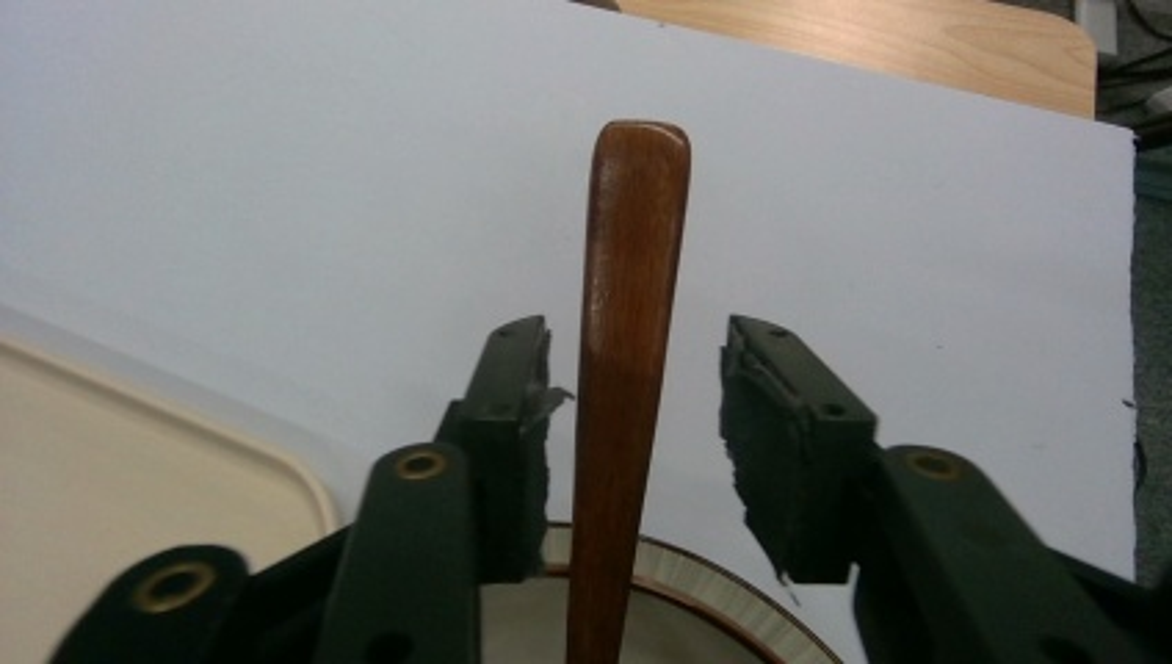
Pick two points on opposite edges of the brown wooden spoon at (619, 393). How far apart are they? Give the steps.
Actual span ≈ 1.1 cm
Edge pixels: (578, 389), (657, 397)
Apparent span = sqrt((657 - 578)^2 + (397 - 389)^2) = 79 px
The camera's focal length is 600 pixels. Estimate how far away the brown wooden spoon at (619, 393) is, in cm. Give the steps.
Depth = focal length * actual span / apparent span = 600 * 1.1 / 79 = 8.4 cm
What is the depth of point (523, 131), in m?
0.252
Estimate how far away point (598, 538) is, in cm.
8.0
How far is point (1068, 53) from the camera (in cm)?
29.2
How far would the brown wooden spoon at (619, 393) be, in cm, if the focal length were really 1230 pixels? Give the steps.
Depth = focal length * actual span / apparent span = 1230 * 1.1 / 79 = 17.1 cm
